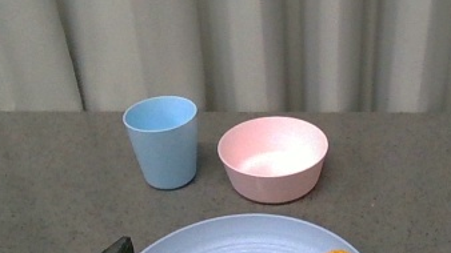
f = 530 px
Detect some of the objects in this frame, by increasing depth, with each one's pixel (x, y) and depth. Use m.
light blue cup: [162, 132], 0.538 m
pink bowl: [275, 159], 0.628 m

